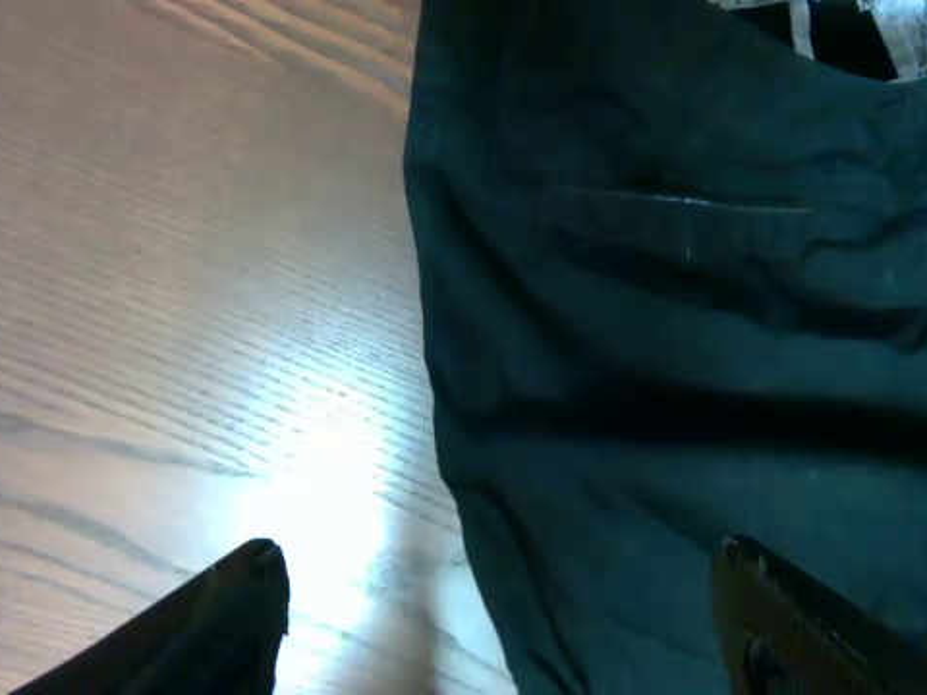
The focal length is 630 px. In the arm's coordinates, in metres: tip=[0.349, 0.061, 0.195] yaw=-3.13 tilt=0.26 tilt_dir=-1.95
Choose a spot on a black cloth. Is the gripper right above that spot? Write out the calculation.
Black cloth: pixel (769, 251)
Where the gripper would land: (456, 329)
Offset right in the image ≈ 0.146 m
Offset up in the image ≈ 0.036 m
Image right, in the arm's axes = (cos(yaw), sin(yaw)) = (cos(-3.13), sin(-3.13)) = (-1.000, -0.012)
Image up, in the arm's axes = (-sin(yaw), cos(yaw)) = (0.012, -1.000)
Move = offset right * image right + offset up * image up = 0.146 * (-1.000, -0.012) + 0.036 * (0.012, -1.000) = (-0.146, -0.038) m
New position = tip + move = (0.349, 0.061) + (-0.146, -0.038) = (0.203, 0.023) m
Length of the move = sqrt((-0.146)^2 + (-0.038)^2) = 0.151 m
Lined up (within 0.02 m)? 0.151 >= 0.02, so no
